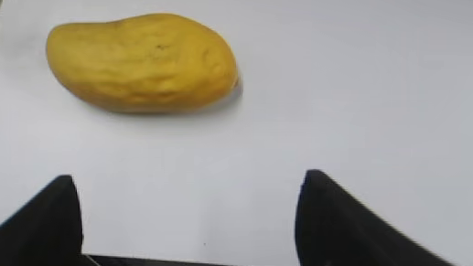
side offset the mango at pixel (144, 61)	left 2.4 cm
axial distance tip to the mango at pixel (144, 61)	14.3 cm
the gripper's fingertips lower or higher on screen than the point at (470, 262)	higher
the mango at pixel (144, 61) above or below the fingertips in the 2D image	above
